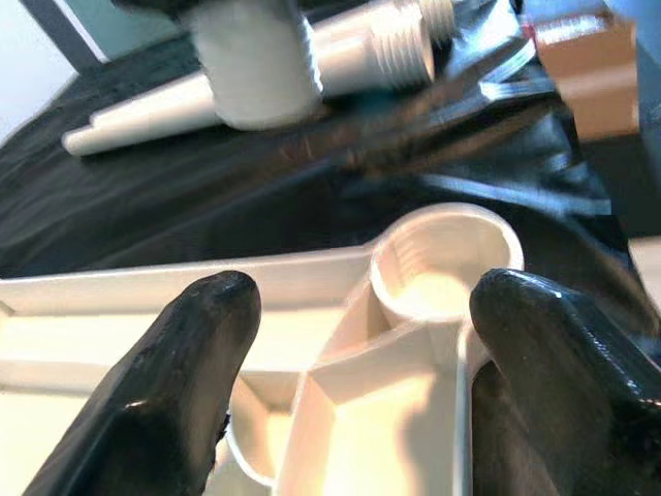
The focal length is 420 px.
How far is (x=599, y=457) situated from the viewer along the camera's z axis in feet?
0.20

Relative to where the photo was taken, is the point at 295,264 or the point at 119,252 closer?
the point at 295,264

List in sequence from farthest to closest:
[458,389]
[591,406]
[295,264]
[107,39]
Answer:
[107,39] → [295,264] → [458,389] → [591,406]

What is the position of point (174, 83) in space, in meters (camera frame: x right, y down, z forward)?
(-0.166, -0.168, 0.425)

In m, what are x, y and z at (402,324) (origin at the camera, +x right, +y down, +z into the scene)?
(0.021, 0.024, 0.133)

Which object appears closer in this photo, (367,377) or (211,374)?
(211,374)

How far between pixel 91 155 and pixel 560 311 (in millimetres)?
459

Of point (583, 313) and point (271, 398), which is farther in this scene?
point (271, 398)

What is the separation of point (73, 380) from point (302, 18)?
0.606 ft

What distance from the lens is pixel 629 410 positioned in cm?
5.6

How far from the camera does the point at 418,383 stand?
0.13 meters

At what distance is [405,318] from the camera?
0.13 meters

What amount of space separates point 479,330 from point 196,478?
0.220 ft

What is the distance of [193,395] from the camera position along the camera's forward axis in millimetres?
66

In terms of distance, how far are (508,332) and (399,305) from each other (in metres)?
0.05

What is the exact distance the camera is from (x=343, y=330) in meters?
0.14

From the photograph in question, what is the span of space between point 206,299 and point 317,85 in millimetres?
139

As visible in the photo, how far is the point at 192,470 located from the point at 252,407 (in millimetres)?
80

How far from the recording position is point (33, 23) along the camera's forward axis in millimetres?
770

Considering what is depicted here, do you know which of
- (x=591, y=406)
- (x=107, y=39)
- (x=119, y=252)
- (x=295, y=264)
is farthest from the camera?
(x=107, y=39)

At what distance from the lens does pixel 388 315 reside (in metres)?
0.14

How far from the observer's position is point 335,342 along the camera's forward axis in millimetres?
141

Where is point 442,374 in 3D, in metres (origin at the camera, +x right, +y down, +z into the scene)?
(0.034, 0.040, 0.133)
